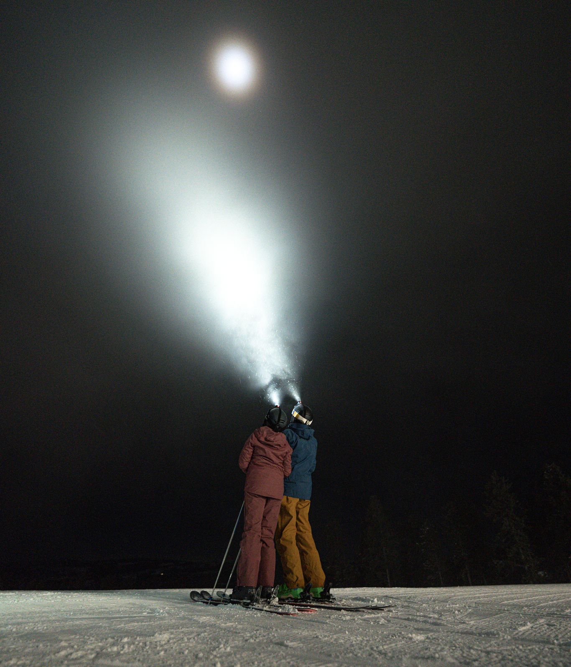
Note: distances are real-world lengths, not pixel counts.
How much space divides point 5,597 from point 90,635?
13.0 feet

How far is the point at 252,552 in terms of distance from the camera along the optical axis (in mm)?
4496

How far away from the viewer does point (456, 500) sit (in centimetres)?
3744

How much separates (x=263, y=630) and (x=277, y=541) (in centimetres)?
289

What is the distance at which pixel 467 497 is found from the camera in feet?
123

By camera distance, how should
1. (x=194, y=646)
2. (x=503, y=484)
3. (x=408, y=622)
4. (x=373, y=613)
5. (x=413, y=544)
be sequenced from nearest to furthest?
1. (x=194, y=646)
2. (x=408, y=622)
3. (x=373, y=613)
4. (x=503, y=484)
5. (x=413, y=544)

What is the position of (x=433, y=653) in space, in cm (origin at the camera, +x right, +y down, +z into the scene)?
(68, 146, 177)

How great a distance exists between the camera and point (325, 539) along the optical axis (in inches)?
1795

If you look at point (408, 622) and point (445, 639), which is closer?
point (445, 639)

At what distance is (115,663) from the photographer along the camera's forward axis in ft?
5.01

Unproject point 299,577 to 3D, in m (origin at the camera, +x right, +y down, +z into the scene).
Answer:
(0.17, 3.02, 4.79)

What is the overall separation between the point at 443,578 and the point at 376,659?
43669mm

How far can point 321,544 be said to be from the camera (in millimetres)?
47031

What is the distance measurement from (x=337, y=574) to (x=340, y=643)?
5007cm

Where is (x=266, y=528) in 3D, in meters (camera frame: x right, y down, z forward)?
(-0.23, 2.41, 4.78)

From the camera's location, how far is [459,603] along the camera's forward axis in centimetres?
441

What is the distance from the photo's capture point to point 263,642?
198 cm

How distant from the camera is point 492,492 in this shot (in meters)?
30.1

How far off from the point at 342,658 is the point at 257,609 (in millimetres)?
2413

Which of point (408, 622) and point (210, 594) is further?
point (210, 594)

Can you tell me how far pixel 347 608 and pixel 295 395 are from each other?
4.49 m

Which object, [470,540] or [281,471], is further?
[470,540]

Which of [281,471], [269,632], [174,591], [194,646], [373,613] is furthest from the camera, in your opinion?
[174,591]
